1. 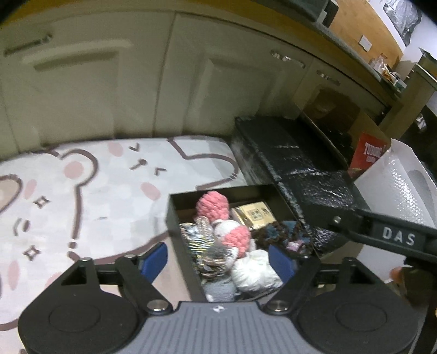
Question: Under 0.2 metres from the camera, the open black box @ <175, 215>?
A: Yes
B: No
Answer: B

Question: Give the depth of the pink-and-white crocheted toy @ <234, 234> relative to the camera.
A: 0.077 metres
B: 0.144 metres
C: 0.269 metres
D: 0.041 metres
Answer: C

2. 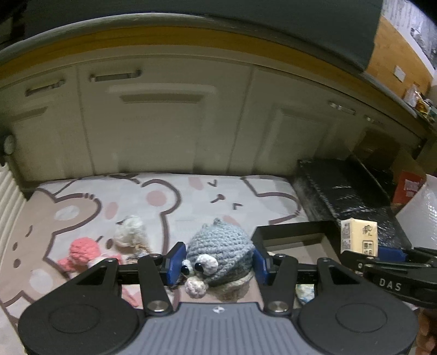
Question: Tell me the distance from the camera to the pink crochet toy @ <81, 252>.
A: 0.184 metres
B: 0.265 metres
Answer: B

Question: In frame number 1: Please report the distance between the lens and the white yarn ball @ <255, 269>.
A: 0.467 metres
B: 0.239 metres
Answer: B

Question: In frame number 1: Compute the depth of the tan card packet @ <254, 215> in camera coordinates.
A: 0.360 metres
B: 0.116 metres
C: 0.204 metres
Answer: A

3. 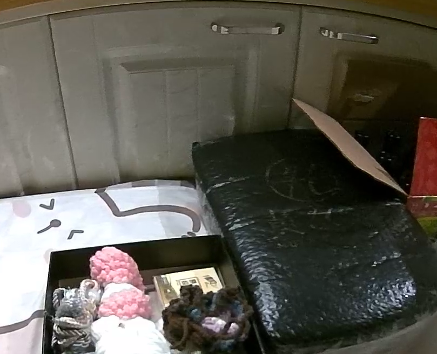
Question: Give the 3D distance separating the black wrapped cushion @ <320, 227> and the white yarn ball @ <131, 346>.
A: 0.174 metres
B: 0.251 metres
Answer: B

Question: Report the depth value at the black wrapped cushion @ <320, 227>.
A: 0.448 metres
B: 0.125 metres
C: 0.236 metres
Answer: A

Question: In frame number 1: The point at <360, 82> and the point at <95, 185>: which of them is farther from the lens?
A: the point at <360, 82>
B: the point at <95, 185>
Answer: A

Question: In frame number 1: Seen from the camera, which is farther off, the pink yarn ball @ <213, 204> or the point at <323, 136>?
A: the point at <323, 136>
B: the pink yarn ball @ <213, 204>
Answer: A

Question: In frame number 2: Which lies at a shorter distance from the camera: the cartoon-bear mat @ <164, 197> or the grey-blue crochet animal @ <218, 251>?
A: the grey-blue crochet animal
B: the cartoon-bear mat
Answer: A

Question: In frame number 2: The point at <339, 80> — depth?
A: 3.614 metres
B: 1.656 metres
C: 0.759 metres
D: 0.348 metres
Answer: D

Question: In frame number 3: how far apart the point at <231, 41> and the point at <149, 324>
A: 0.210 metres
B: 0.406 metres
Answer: B

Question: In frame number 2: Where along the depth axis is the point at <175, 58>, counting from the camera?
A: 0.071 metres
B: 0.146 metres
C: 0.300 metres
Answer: C

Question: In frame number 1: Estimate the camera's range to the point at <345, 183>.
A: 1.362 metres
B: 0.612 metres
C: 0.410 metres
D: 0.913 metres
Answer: C

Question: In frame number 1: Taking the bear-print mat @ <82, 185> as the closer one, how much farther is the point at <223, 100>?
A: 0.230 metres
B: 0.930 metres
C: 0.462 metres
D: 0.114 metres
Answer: D

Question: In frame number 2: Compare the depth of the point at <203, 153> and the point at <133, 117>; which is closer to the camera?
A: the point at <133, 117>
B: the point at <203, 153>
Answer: A

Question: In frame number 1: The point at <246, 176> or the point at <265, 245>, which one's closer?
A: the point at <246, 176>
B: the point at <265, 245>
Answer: B

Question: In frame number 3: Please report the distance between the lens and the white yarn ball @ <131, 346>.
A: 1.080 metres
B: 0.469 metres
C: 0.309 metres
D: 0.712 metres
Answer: C

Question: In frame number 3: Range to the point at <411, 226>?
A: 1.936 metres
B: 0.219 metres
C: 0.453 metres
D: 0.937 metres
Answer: C

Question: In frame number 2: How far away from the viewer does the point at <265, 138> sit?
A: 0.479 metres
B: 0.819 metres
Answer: A

